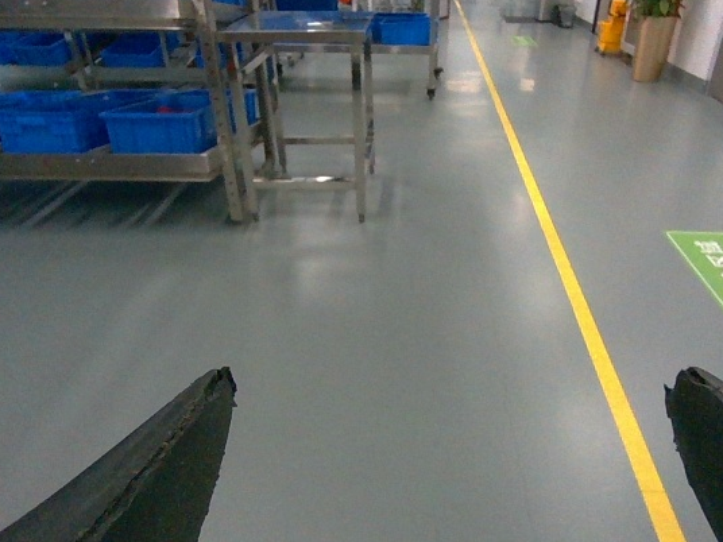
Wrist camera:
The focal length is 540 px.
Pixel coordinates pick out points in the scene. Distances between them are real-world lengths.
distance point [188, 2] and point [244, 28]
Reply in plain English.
distance from point [188, 2] to point [244, 28] is roughly 0.23 metres
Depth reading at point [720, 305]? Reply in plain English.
Point [720, 305] appears at a camera distance of 1.77 metres.
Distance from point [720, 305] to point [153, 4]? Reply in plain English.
The 3D distance between point [153, 4] and point [720, 305] comes to 2.15 metres.
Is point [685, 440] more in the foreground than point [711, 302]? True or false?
true
